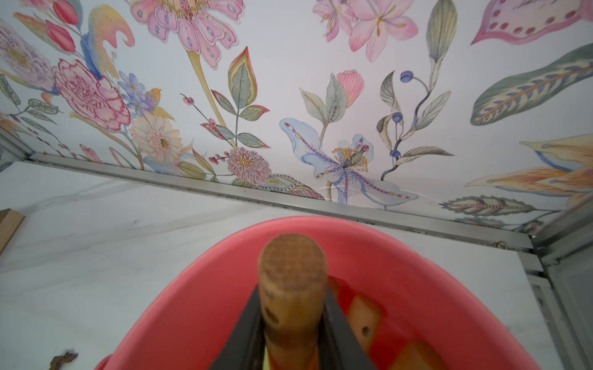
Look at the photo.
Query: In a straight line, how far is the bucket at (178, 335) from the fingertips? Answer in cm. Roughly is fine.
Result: 9
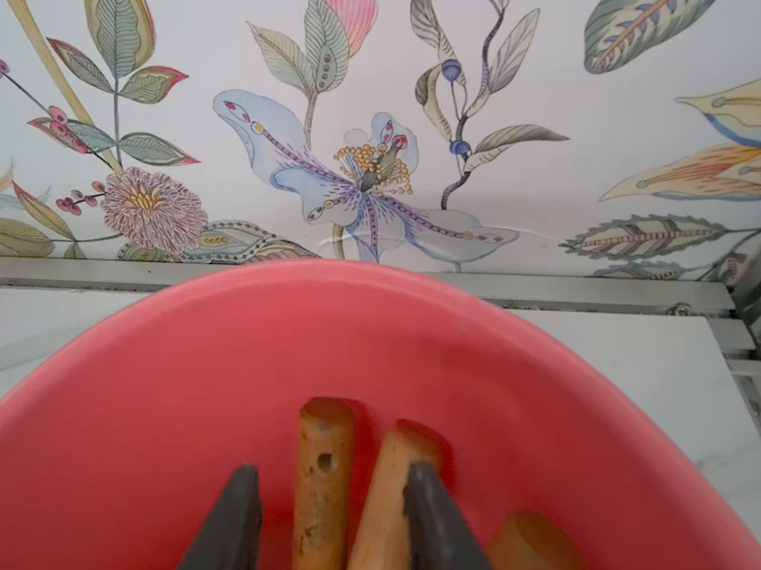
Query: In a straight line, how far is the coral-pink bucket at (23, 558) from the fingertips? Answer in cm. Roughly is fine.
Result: 11
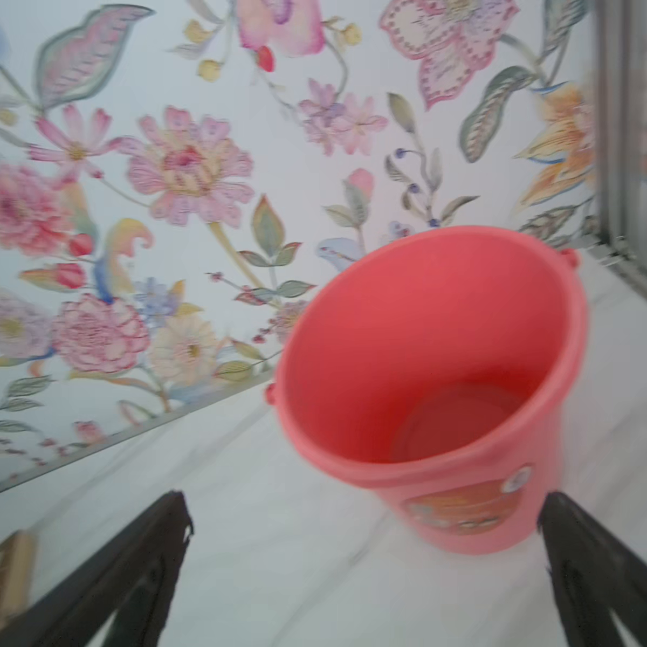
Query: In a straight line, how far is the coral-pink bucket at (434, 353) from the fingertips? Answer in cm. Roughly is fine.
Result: 29
